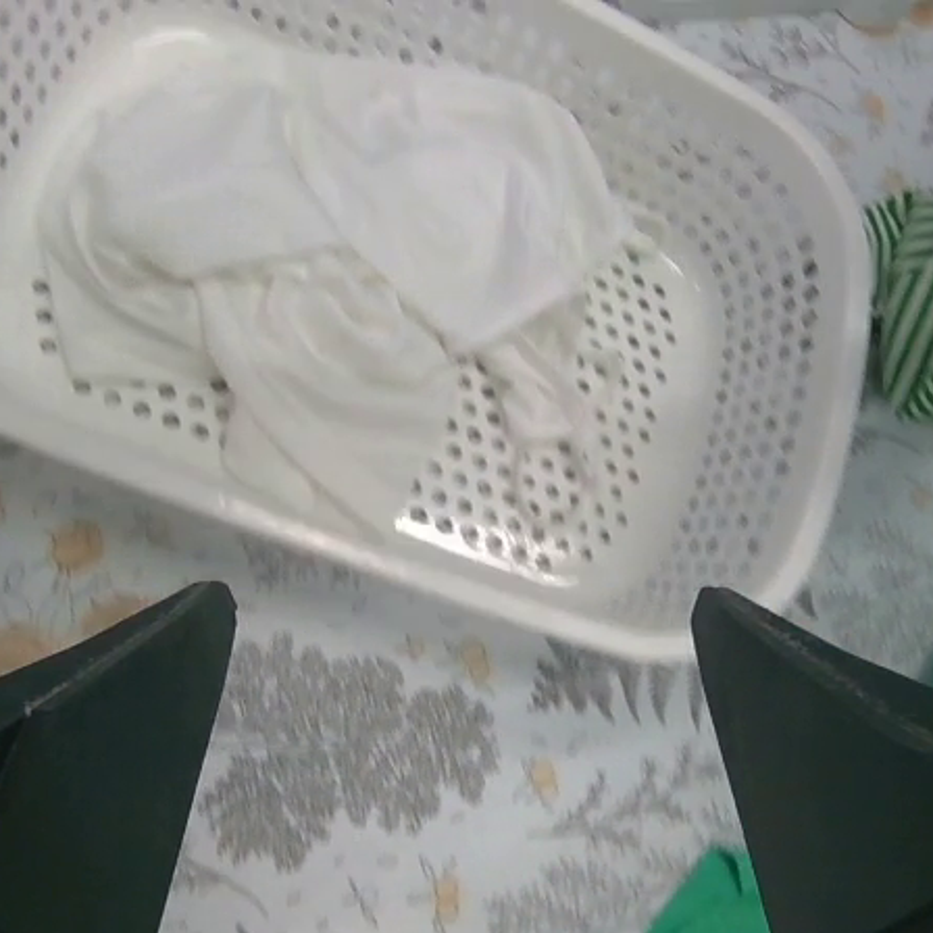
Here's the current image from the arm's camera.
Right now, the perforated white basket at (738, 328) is 29.7 cm from the gripper tips.
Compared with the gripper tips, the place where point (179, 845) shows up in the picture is lower.
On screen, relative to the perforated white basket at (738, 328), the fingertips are lower.
